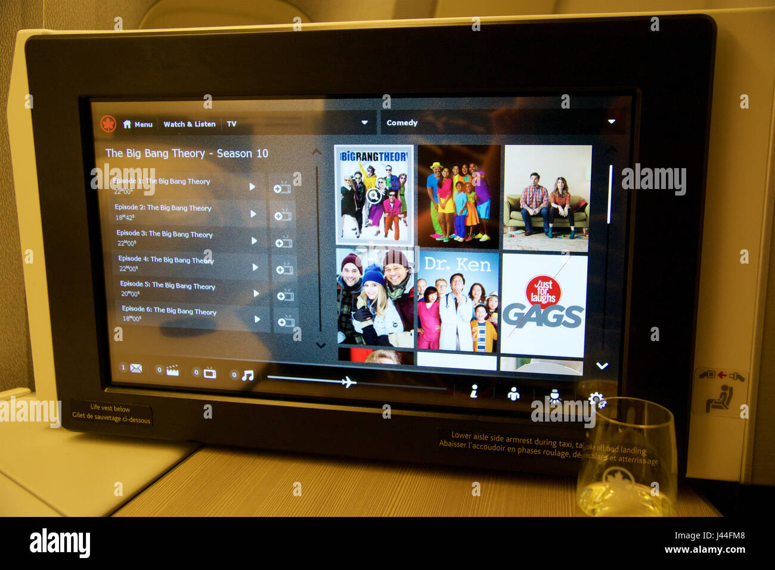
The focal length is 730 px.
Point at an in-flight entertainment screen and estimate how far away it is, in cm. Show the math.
Position in the image: (366, 247)
Opposite edges: (102, 239), (625, 255)
Apparent span = √((625 - 102)² + (255 - 239)²) = 523 px
Physical span ≈ 40.9 cm
Distance from the camera = focal length × physical span / apparent span = 730 × 40.9 / 523 = 57.1 cm
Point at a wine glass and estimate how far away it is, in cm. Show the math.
Position in the image: (628, 461)
Opposite edges: (619, 516), (639, 399)
Apparent span = √((639 - 619)² + (516 - 399)²) = 119 px
Physical span ≈ 7.9 cm
Distance from the camera = focal length × physical span / apparent span = 730 × 7.9 / 119 = 48.5 cm
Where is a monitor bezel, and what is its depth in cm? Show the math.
Position in the image: (356, 424)
Opposite edges: (44, 234), (704, 173)
Apparent span = √((704 - 44)² + (234 - 173)²) = 663 px
Physical span ≈ 52.2 cm
Distance from the camera = focal length × physical span / apparent span = 730 × 52.2 / 663 = 57.5 cm
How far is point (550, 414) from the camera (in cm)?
55.8
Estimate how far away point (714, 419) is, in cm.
55.3
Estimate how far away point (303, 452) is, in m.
0.612
